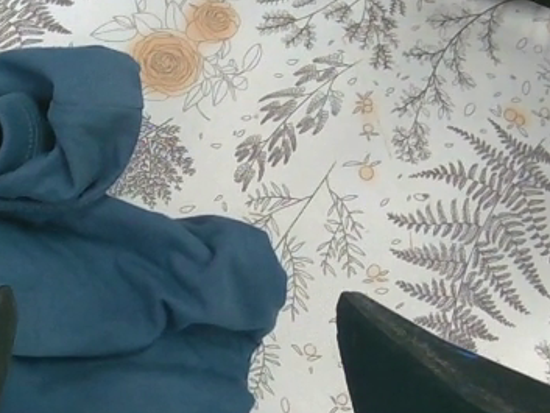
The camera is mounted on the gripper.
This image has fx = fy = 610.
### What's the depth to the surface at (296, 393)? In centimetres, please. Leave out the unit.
30.0

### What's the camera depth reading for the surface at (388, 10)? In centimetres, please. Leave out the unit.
39.5

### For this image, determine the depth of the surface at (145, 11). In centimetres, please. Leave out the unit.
34.4

